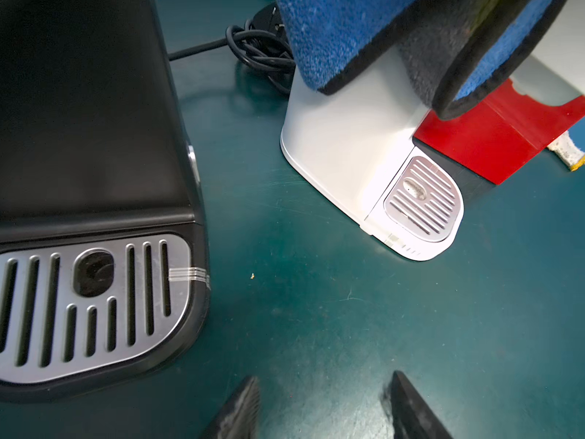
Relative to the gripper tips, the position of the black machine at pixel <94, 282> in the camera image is higher.
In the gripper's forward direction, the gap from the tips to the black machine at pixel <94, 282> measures 6 centimeters.
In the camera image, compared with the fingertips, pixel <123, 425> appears lower.
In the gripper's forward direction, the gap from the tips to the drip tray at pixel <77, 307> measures 4 centimeters.
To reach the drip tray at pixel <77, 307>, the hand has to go left.
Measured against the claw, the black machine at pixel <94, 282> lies left.
